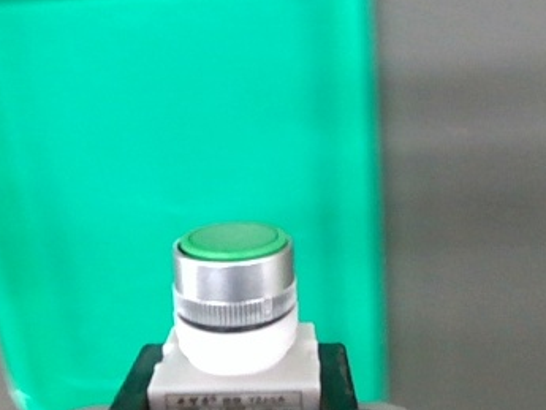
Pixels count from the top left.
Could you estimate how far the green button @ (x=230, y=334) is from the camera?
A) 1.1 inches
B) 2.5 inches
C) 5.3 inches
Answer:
C) 5.3 inches
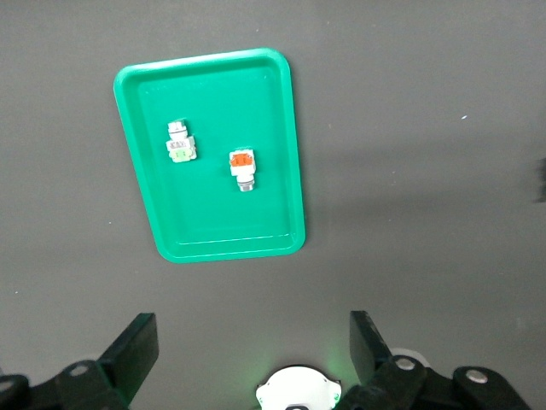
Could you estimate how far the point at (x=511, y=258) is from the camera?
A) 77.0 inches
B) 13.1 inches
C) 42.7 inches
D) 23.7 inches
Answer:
D) 23.7 inches
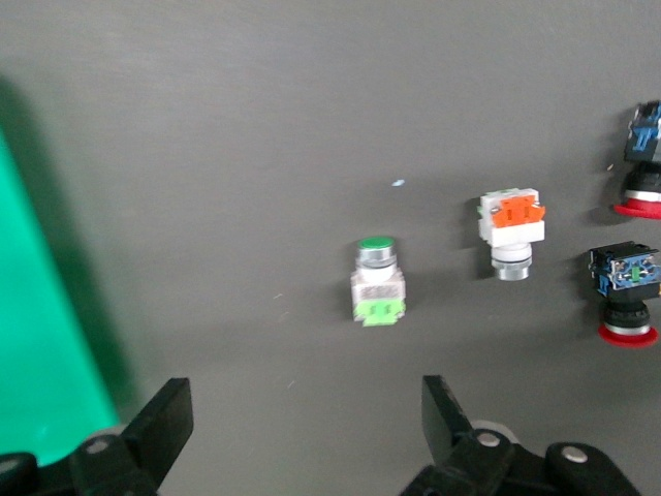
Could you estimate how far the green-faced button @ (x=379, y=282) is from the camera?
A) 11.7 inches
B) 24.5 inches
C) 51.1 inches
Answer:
A) 11.7 inches
